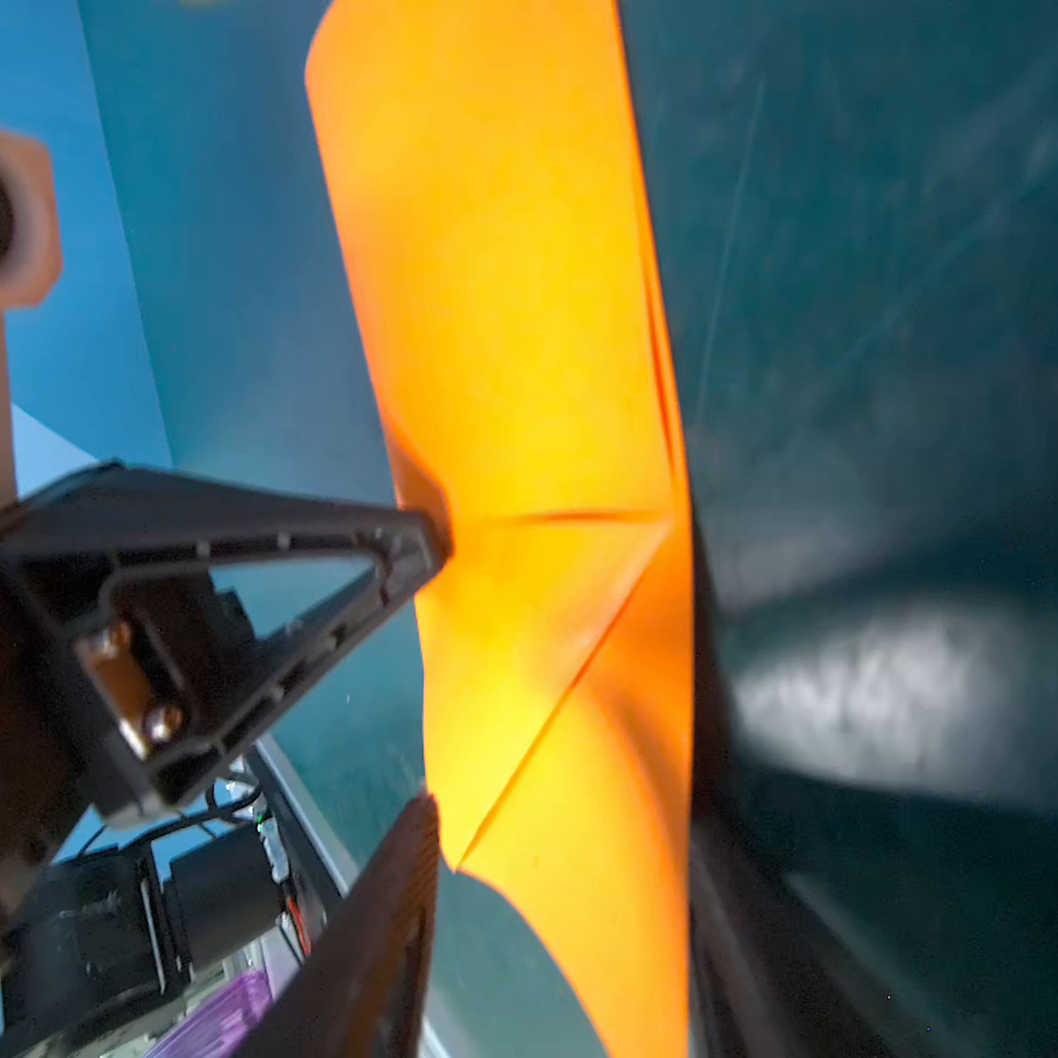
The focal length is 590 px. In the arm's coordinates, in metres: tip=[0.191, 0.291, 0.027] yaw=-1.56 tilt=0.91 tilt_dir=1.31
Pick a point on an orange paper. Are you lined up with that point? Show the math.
Orange paper: at (472, 112)
Spot straight below the gripper: (624, 777)
Gap right in the image ≈ -0.038 m
Gap up in the image ≈ 0.107 m
Image right, in the arm's axes = (cos(yaw), sin(yaw)) = (cos(-1.56), sin(-1.56)) = (0.011, -1.000)
Image up, in the arm's axes = (-sin(yaw), cos(yaw)) = (1.000, 0.011)
Move = gap right × image right + gap up × image up = -0.038 × (0.011, -1.000) + 0.107 × (1.000, 0.011) = (0.107, 0.039) m
New position = tip + move = (0.191, 0.291) + (0.107, 0.039) = (0.298, 0.330) m
Distance to move = √(0.107² + 0.039²) = 0.114 m
Lined up (within 0.02 m)? 0.114 ≥ 0.02, so no
